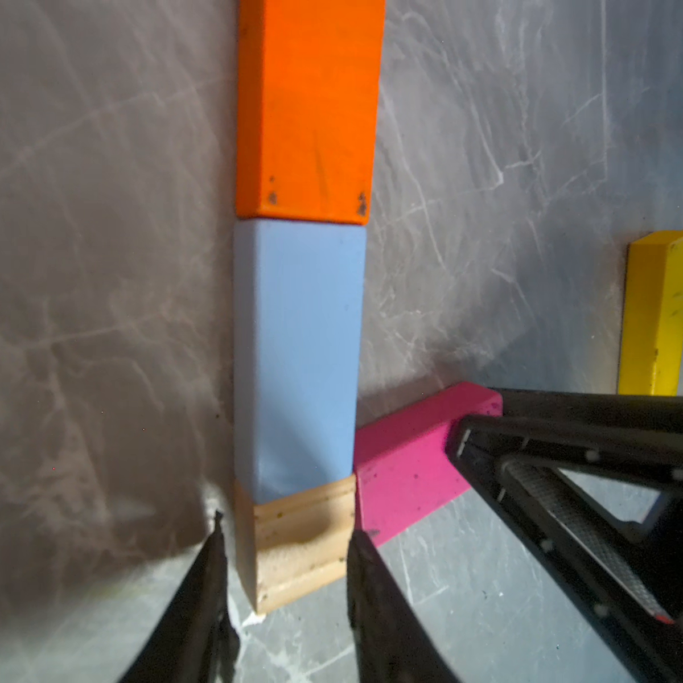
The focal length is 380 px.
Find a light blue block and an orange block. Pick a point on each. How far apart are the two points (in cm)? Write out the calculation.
Light blue block: pixel (296, 262), depth ~ 8.2 cm
Orange block: pixel (308, 44), depth ~ 7.5 cm
Offset in the image plane ~ 3.9 cm
Depth offset = 8.2 - 7.5 = 0.7 cm
Distance = sqrt(offset in the image plane**2 + depth offset**2) = sqrt(3.9**2 + 0.7**2) = 4.0 cm
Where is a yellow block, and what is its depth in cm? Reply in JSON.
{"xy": [661, 254], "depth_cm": 17.0}
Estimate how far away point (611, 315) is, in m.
0.185
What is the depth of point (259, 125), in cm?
7.4
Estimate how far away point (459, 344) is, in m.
0.135
